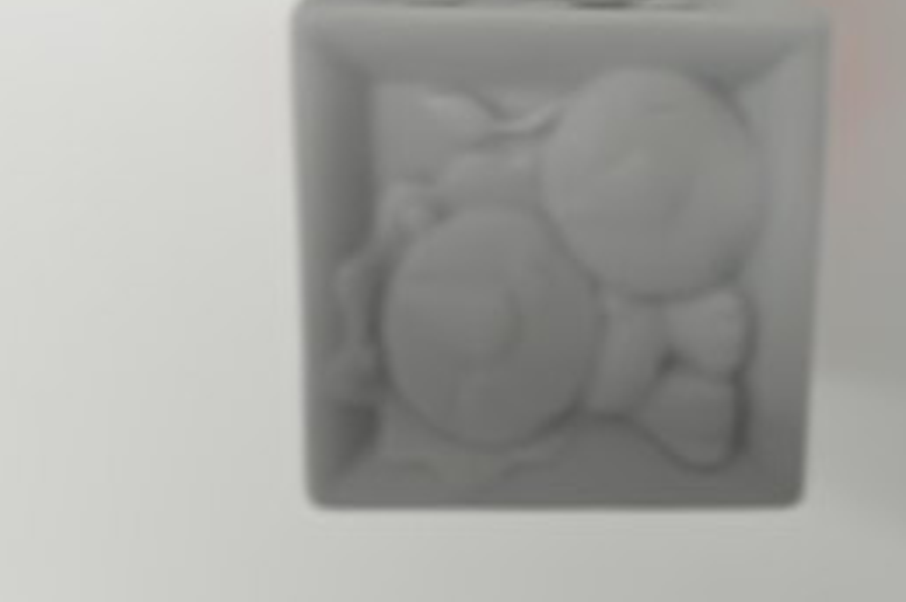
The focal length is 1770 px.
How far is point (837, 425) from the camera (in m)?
0.298
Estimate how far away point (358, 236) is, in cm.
18.2
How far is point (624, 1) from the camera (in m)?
0.198
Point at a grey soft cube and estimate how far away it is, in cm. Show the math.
Location: (561, 113)
Edges: (302, 204), (816, 204)
Apparent size = 816 − 302 = 514 px
Real size ≈ 5.2 cm
Depth = focal length × real size / apparent size = 1770 × 5.2 / 514 = 17.9 cm
